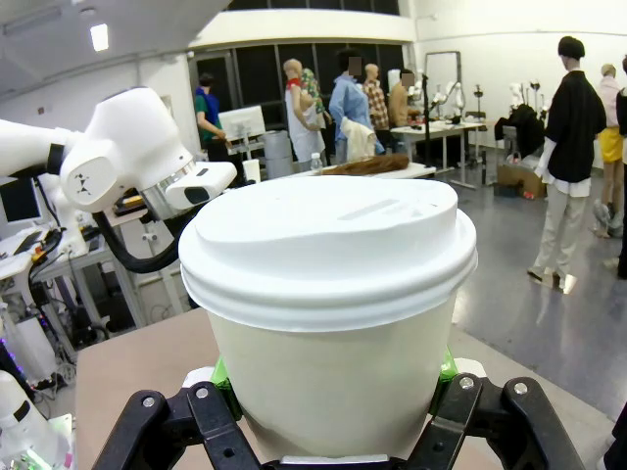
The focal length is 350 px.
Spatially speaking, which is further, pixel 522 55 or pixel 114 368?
pixel 522 55

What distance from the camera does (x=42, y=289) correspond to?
171.1cm

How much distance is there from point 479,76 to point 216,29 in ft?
16.623

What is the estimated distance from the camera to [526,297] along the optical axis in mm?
2193

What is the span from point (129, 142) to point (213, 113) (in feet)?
13.347

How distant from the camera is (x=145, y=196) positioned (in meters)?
0.424

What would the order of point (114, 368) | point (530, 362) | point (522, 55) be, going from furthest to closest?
point (522, 55) → point (530, 362) → point (114, 368)

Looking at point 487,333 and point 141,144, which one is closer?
point 141,144

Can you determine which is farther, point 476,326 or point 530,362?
point 476,326

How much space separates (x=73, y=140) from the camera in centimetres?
38.3

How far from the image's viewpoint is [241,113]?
4760 millimetres

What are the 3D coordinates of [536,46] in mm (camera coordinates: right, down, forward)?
(3961, -3496, 4781)

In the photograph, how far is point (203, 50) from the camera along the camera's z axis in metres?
5.483

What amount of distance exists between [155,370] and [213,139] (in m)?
3.842

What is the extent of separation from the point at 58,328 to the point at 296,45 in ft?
21.088

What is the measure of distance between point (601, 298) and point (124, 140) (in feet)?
9.396

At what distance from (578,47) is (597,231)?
6.868 feet

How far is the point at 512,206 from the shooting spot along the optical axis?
12.344 ft

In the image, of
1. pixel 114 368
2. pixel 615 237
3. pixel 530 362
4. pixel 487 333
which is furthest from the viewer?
pixel 615 237

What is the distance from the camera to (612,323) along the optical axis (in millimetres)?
1716

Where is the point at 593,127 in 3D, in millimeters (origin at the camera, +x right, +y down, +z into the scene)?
(1813, -746, 1719)

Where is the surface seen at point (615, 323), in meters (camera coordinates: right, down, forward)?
(1.996, 0.537, 1.702)

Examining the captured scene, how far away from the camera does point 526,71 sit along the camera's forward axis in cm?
513.4
